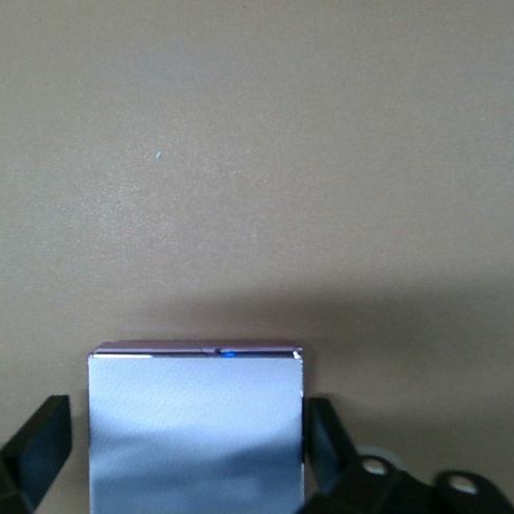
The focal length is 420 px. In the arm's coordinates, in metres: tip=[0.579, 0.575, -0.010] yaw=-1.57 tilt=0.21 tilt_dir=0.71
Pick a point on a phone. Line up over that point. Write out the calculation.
Phone: pixel (194, 427)
Going straight down, the gripper lands at: (193, 409)
Error right in the picture ≈ 0.006 m
Error up in the picture ≈ 0.004 m
Picture right, in the arm's axes = (cos(yaw), sin(yaw)) = (cos(-1.57), sin(-1.57)) = (0.001, -1.000)
Picture up, in the arm's axes = (-sin(yaw), cos(yaw)) = (1.000, 0.001)
Move = error right * picture right + error up * picture up = 0.006 * (0.001, -1.000) + 0.004 * (1.000, 0.001) = (0.004, -0.006) m
Goal = tip + move = (0.579, 0.575) + (0.004, -0.006) = (0.583, 0.569) m
Length of the move = sqrt(0.004^2 + (-0.006)^2) = 0.007 m
Lined up already (within 0.02 m)? 0.007 < 0.02, so yes
